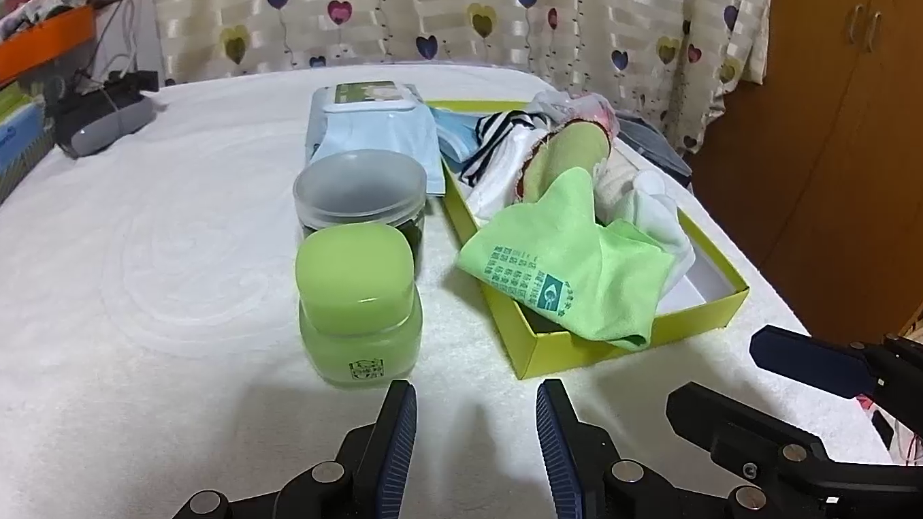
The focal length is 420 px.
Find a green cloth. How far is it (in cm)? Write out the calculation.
Location: (597, 279)
Edges: (504, 208), (659, 297)
Size in the image = √((659 - 504)² + (297 - 208)²) = 179 px
Real size ≈ 8.9 cm
Depth = focal length × real size / size in the image = 420 × 8.9 / 179 = 20.9 cm
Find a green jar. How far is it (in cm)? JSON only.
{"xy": [355, 270], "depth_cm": 15.5}
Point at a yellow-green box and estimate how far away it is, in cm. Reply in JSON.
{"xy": [536, 347], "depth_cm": 17.7}
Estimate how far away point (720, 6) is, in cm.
68.3
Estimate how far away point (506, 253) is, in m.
0.192
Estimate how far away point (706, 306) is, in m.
0.206
